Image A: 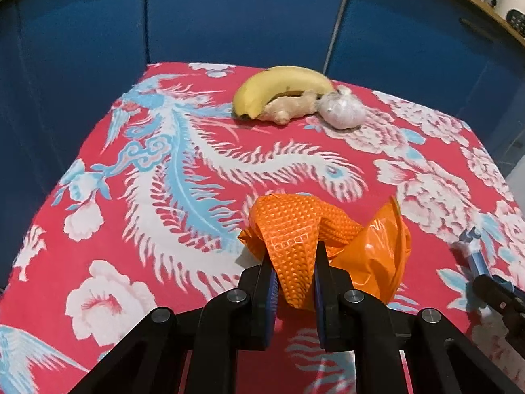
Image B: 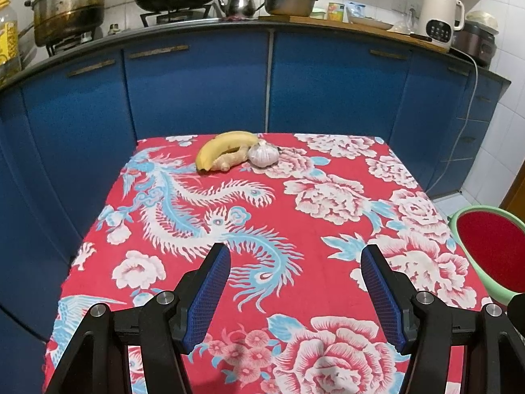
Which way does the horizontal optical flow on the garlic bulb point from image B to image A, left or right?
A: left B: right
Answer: B
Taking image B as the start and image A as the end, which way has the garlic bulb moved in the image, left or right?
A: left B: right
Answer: B
